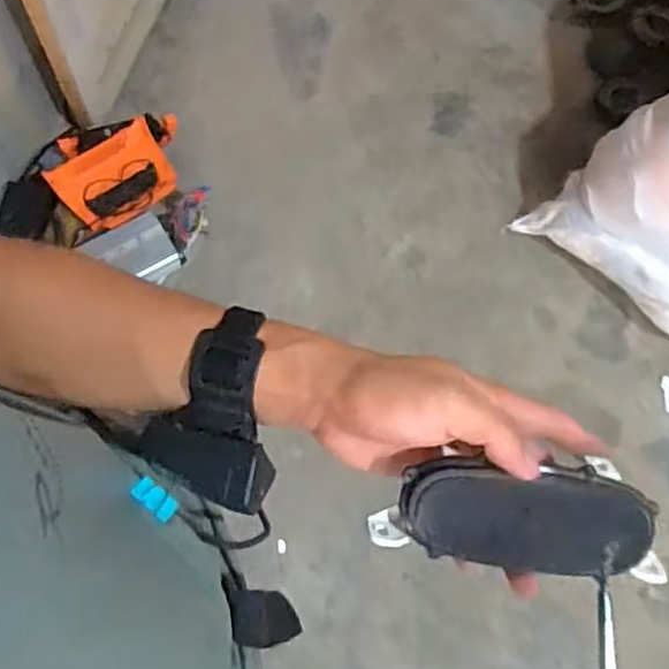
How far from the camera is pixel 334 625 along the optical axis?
1359 mm

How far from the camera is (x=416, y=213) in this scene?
62.74 inches

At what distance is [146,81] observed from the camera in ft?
5.542

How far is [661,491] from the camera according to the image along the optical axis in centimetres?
146.0

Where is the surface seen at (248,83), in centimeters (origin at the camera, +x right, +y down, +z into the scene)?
(-22.2, -64.1, 169.3)

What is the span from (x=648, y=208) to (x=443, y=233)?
429 mm

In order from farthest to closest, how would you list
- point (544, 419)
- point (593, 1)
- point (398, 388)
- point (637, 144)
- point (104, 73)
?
1. point (593, 1)
2. point (104, 73)
3. point (637, 144)
4. point (544, 419)
5. point (398, 388)

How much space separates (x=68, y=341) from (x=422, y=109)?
143.3cm

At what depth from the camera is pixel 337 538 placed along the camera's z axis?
1358 mm

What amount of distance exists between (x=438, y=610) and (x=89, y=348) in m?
1.138

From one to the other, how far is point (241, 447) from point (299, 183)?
1340 mm

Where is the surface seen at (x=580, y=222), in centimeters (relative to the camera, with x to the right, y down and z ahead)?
(49.4, -23.4, 143.0)

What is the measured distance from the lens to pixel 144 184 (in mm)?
1486

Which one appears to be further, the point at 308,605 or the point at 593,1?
the point at 593,1

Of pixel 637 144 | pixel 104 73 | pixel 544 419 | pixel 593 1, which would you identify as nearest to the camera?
pixel 544 419

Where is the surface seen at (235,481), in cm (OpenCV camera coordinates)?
(-5.2, 7.2, 36.9)

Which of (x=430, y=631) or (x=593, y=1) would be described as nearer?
(x=430, y=631)

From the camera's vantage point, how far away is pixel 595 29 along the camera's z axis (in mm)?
1710

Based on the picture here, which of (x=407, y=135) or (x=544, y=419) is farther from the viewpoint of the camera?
(x=407, y=135)

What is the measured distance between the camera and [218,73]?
1.695 meters

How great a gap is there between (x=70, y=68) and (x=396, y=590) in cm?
123.1

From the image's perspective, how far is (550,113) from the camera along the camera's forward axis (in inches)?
63.74

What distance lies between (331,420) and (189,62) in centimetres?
157.9
